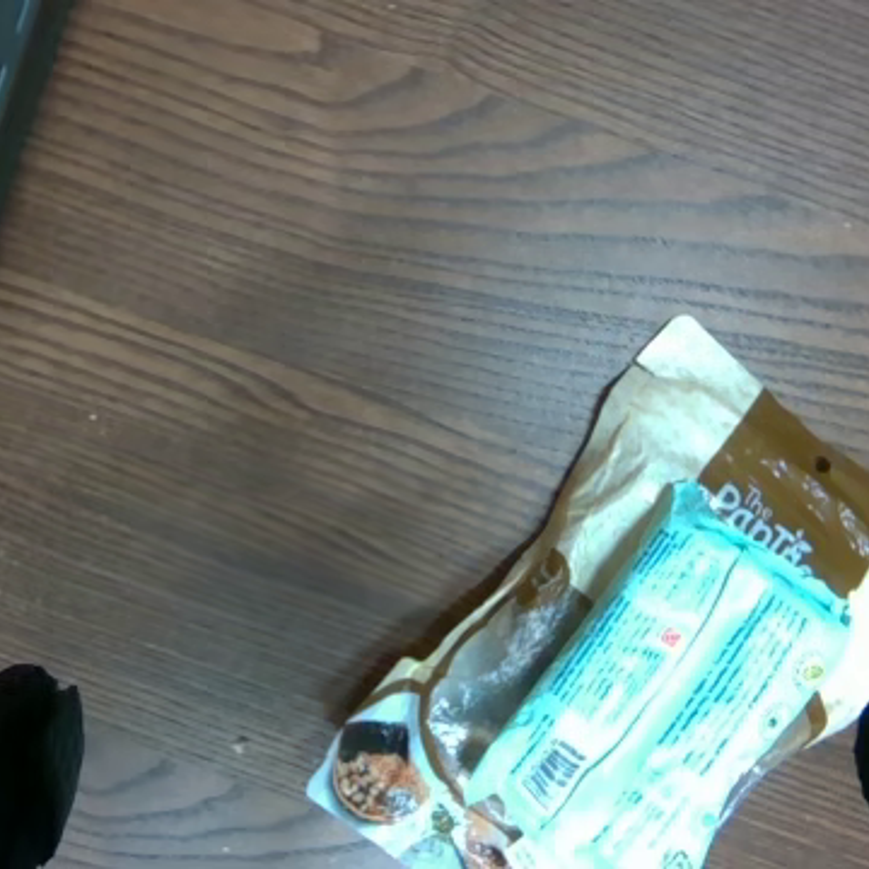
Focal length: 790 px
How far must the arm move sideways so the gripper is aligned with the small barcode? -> 3.7cm to the right
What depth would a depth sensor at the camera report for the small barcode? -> 25.6cm
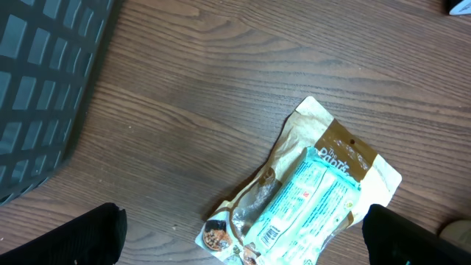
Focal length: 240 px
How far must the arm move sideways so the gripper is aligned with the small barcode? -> 3.7cm to the right
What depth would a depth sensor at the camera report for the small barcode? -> 25.6cm
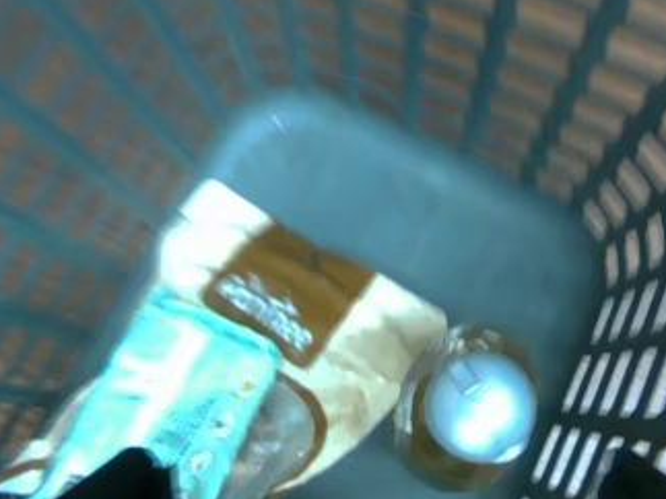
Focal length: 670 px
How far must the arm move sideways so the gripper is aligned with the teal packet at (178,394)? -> 8.3cm to the left
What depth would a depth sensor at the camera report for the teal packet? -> 30.6cm
